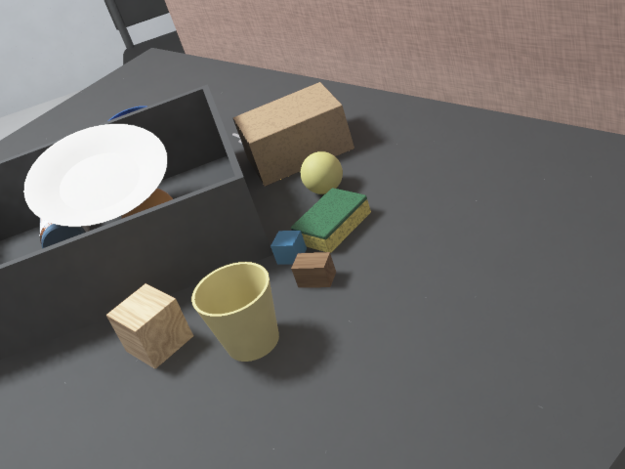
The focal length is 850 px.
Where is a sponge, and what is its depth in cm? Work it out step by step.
Position in the image: (332, 219)
Edges: (305, 245), (356, 194)
Apparent span = √((356 − 305)² + (245 − 194)²) = 72 px
True span ≈ 9.4 cm
Depth = focal length × true span / apparent span = 850 × 9.4 / 72 = 111.0 cm
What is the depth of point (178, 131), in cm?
126.8
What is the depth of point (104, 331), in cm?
103.9
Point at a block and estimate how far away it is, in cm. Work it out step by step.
Position in the image: (313, 270)
Edges: (292, 271), (335, 269)
Apparent span = √((335 − 292)² + (271 − 269)²) = 43 px
True span ≈ 5.1 cm
Depth = focal length × true span / apparent span = 850 × 5.1 / 43 = 100.8 cm
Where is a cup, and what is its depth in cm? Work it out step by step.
Position in the image: (246, 323)
Edges: (216, 270), (272, 347)
Apparent span = √((272 − 216)² + (347 − 270)²) = 95 px
True span ≈ 10.6 cm
Depth = focal length × true span / apparent span = 850 × 10.6 / 95 = 94.8 cm
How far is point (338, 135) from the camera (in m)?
1.21
